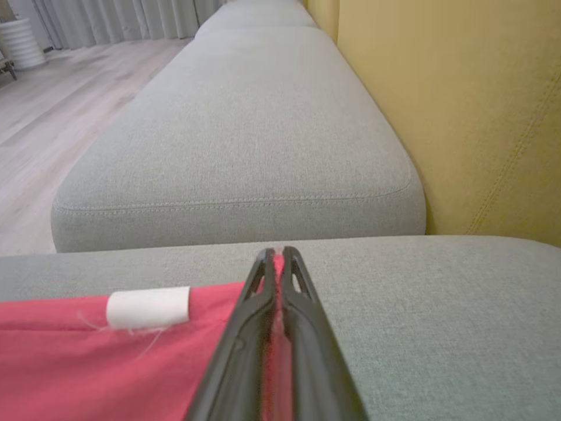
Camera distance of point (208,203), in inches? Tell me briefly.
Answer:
Seen from the camera, point (208,203) lies at a depth of 14.8 inches.
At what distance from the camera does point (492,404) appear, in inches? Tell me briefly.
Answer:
The camera is separated from point (492,404) by 6.0 inches.
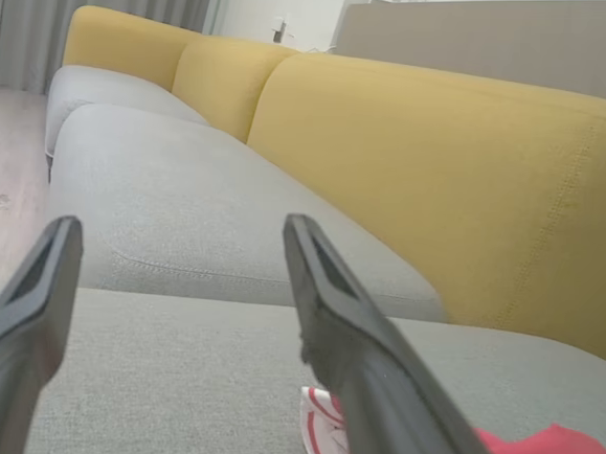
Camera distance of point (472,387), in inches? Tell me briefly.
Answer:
Seen from the camera, point (472,387) lies at a depth of 18.8 inches.
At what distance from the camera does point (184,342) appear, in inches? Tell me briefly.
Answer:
The camera is separated from point (184,342) by 15.1 inches.
